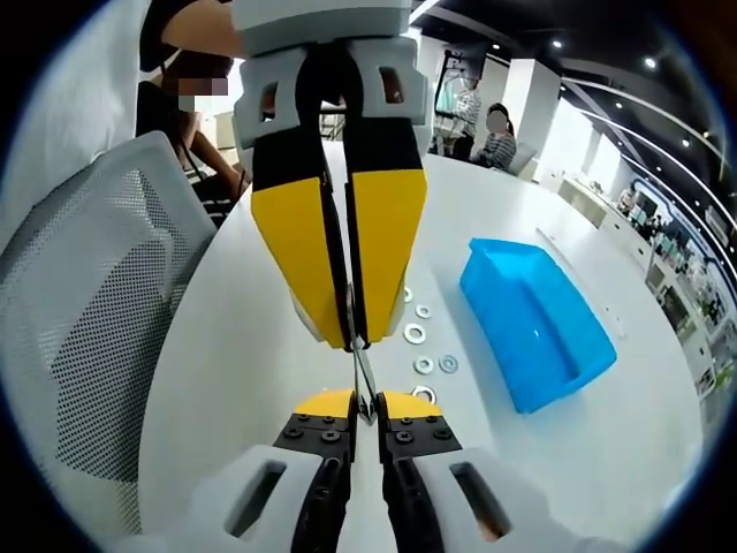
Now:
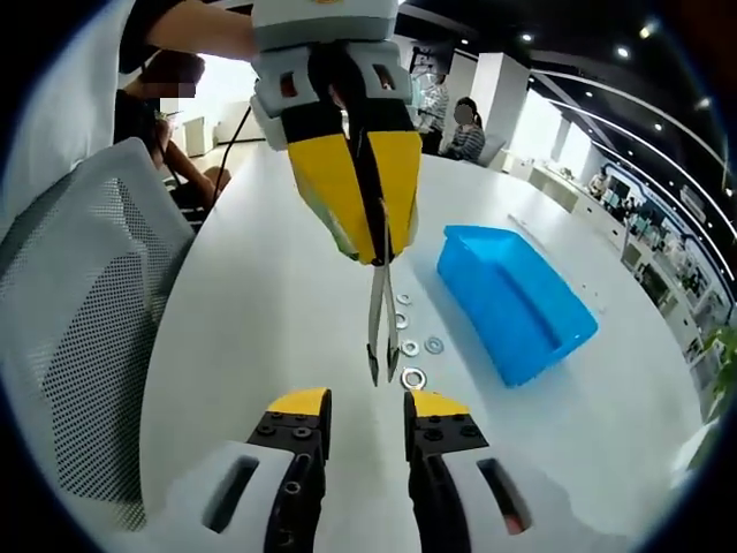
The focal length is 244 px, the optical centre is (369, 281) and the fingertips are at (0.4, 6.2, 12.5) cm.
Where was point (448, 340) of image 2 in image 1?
[463, 360]
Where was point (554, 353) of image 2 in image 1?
[572, 382]
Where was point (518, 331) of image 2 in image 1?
[536, 355]
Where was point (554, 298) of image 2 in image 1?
[575, 321]
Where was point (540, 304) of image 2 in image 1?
[561, 327]
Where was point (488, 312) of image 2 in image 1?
[507, 333]
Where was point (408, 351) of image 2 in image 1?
[421, 368]
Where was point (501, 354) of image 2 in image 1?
[516, 379]
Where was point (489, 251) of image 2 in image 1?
[514, 268]
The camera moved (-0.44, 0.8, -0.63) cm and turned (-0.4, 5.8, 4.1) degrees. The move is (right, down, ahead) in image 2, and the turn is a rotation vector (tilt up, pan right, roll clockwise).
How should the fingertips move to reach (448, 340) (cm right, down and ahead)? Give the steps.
Match in image 1: (463, 360)
Lens distortion: too large to triangulate
Estimated depth: about 19.3 cm
Right of the camera: about 6.6 cm
Down from the camera: about 4.9 cm
Offset = (right, down, depth) - fingertips = (6.6, 4.9, 19.3) - (0.4, 6.2, 12.5) = (6.2, -1.3, 6.8) cm
Between the fingers? no
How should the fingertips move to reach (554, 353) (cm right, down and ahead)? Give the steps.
Match in image 1: (572, 382)
Lens distortion: too large to triangulate
Estimated depth: about 13.1 cm
Right of the camera: about 13.1 cm
Down from the camera: about 5.1 cm
Offset = (right, down, depth) - fingertips = (13.1, 5.1, 13.1) - (0.4, 6.2, 12.5) = (12.7, -1.1, 0.6) cm
Between the fingers? no
